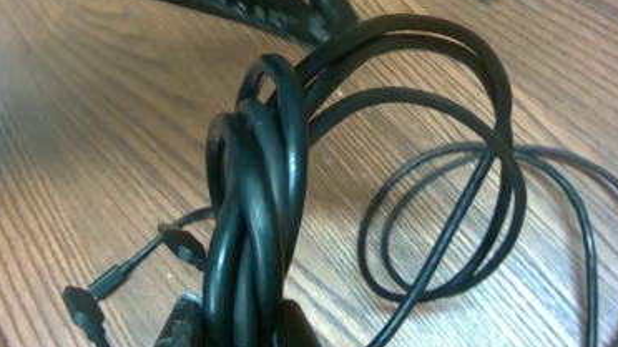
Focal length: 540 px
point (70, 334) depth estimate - 33.7 centimetres
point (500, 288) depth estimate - 31.3 centimetres
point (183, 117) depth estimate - 37.6 centimetres
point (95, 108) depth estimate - 38.9 centimetres
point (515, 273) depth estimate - 31.5 centimetres
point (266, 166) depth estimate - 9.3 centimetres
